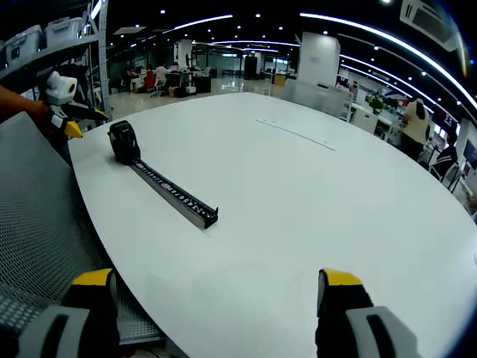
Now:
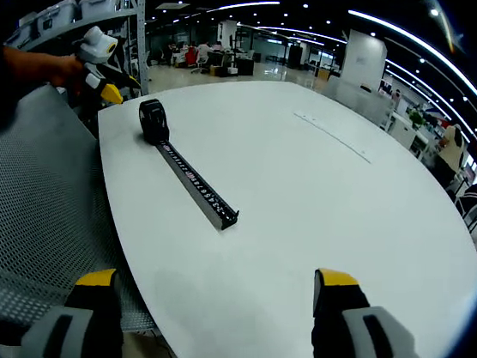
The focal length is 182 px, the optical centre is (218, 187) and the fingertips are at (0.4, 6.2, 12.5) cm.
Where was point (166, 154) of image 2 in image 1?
[140, 171]
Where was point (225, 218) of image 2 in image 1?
[206, 217]
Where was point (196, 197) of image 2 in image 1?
[175, 203]
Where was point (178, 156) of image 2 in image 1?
[151, 171]
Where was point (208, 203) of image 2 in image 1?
[188, 207]
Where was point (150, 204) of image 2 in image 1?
[132, 217]
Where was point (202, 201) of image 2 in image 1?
[181, 206]
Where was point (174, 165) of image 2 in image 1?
[149, 179]
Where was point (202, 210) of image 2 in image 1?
[183, 214]
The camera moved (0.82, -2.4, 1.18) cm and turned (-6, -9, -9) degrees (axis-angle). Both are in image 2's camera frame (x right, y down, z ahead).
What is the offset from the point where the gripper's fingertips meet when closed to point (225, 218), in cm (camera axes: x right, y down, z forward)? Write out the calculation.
Same point in image 1: (206, 217)
Lens distortion: small
Corrected for the turn = (206, 217) rotated by (6, 9, 9) degrees = (232, 198)
Parallax in y = 198 − 218 = -20 px
Pixels from centre = 198 − 187 = 11 px
Depth = (focal length × move down − pixels from centre × move ahead) / parallax = (182 × (-2.4) − 11 × 1.18) / (-20) = (-436.8 − 12.98) / (-20) = -449.78 / (-20) = 22.5 cm
Right of the camera = (x − centre x) × depth / focal length = (225 − 218) × 22.5 / 182 = 0.9 cm
Down from the camera = (y − centre y) × depth / focal length = (218 − 187) × 22.5 / 182 = 3.8 cm
Offset = (right, down, depth) − fingertips = (0.9, 3.8, 22.5) − (0.4, 6.2, 12.5) = (0.5, -2.4, 10.0) cm
Between the fingers? no
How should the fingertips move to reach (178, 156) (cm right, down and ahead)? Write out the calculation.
Same point in image 1: (151, 171)
Lens distortion: too large to triangulate
Depth by eye ≈ 31.7 cm
Right of the camera ≈ -7.2 cm
Down from the camera ≈ -5.5 cm
Offset = (right, down, depth) − fingertips = (-7.2, -5.5, 31.7) − (0.4, 6.2, 12.5) = (-7.6, -11.7, 19.2) cm
Between the fingers? no
